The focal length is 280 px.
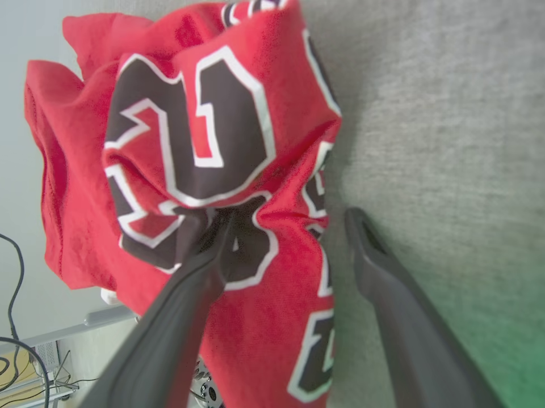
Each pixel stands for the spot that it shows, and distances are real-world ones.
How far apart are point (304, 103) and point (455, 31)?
0.046 meters

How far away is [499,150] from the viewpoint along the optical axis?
0.067 m

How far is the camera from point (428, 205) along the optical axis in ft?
0.270

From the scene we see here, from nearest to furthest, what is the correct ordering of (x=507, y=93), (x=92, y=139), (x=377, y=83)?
(x=507, y=93) → (x=377, y=83) → (x=92, y=139)

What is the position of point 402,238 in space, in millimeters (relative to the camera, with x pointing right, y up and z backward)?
(43, -11, -89)

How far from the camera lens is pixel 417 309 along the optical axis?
63 millimetres

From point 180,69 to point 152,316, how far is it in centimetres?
8.1

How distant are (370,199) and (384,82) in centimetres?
3.9

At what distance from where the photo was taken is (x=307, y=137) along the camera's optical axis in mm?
91

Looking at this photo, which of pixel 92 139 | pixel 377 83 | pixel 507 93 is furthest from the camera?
pixel 92 139

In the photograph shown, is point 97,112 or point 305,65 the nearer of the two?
point 305,65

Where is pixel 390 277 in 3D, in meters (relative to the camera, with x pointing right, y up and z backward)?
(0.031, -0.019, -0.071)

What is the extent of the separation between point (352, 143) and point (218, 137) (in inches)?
1.83

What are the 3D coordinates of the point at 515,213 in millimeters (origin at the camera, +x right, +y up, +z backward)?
(63, -3, -66)

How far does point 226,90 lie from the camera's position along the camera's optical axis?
83 millimetres

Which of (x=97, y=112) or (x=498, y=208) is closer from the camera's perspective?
(x=498, y=208)

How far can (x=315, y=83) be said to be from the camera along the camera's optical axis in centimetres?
8.6

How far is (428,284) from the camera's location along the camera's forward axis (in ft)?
0.279

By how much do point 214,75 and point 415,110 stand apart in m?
0.062

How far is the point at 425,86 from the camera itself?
0.256 feet

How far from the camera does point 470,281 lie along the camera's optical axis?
0.076m

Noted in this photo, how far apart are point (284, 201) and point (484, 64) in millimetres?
68

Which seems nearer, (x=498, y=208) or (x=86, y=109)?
(x=498, y=208)
